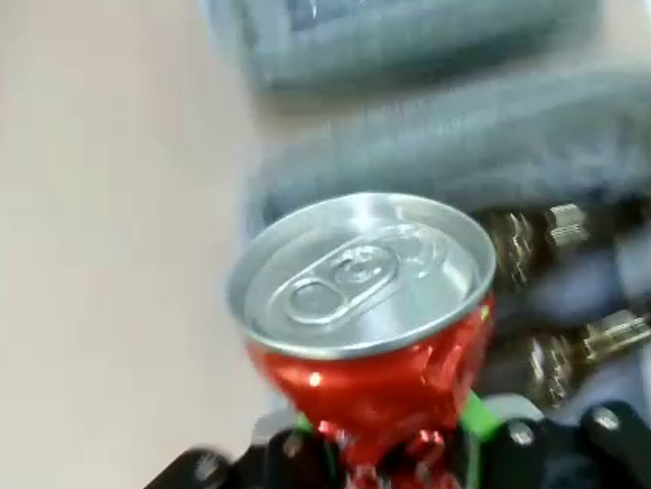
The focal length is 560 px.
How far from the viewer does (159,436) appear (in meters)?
0.35

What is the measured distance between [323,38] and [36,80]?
0.26m

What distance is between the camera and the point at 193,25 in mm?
361

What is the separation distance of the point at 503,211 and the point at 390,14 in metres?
0.12

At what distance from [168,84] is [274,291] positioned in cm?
29.1

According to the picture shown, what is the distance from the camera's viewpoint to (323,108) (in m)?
0.34

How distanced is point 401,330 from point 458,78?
0.879 feet

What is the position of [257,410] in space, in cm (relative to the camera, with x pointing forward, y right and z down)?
(33.7, -4.2, 10.2)

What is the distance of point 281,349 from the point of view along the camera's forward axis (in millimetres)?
102

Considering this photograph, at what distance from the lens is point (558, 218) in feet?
0.94

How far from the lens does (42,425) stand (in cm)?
36.4

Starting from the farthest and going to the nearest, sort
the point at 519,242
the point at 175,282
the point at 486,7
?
1. the point at 175,282
2. the point at 519,242
3. the point at 486,7

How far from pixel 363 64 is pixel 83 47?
0.760 ft

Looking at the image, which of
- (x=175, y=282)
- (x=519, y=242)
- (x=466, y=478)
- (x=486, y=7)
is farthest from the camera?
(x=175, y=282)

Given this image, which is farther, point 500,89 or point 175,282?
point 175,282

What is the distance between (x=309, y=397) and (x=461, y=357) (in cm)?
3.0

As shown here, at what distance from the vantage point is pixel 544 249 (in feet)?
0.93

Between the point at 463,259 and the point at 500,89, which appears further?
the point at 500,89

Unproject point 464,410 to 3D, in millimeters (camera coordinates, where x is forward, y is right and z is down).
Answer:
(111, 29, 35)

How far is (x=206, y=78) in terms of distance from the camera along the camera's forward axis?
35.7cm

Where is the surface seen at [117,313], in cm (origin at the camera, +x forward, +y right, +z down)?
(35.8, -13.9, 4.6)

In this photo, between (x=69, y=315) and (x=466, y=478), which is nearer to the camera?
(x=466, y=478)

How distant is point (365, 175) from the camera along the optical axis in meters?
0.27
